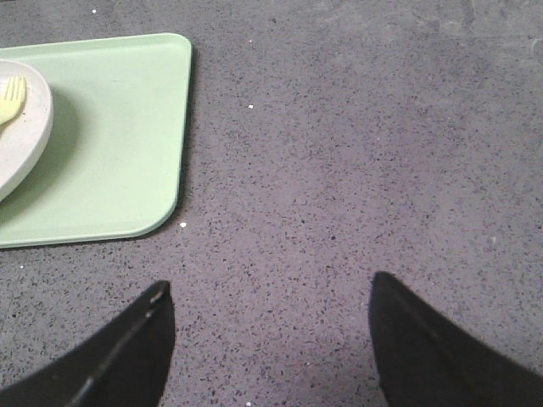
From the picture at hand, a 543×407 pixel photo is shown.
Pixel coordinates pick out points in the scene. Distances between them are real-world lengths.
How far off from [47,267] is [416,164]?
30.2cm

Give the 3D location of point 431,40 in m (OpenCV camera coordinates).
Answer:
(0.174, -0.164, 0.450)

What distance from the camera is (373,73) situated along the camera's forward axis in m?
0.425

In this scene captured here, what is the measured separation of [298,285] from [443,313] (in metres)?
0.096

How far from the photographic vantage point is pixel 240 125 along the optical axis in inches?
15.51

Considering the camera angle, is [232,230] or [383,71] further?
[383,71]

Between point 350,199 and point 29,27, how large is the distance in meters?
0.470

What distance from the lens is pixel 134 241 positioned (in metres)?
0.325

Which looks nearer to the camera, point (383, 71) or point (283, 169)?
point (283, 169)

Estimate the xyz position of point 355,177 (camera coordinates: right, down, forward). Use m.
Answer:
(0.072, -0.013, 0.347)

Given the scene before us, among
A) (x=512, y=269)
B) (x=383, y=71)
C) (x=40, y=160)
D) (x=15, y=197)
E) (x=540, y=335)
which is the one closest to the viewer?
(x=540, y=335)

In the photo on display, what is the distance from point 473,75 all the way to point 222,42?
0.267 m

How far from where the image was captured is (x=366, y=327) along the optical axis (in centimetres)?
27.2

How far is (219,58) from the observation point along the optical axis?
1.516 feet

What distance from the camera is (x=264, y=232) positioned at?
321 mm

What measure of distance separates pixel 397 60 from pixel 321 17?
116mm

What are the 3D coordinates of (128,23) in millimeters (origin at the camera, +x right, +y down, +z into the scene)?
(-173, -210, 520)

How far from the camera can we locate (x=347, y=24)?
482 millimetres

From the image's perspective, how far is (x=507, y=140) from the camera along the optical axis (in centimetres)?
35.8

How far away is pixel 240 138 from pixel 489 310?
0.238m

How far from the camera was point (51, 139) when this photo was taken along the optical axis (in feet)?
1.310

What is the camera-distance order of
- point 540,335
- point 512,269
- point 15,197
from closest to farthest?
point 540,335 → point 512,269 → point 15,197

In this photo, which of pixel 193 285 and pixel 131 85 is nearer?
pixel 193 285
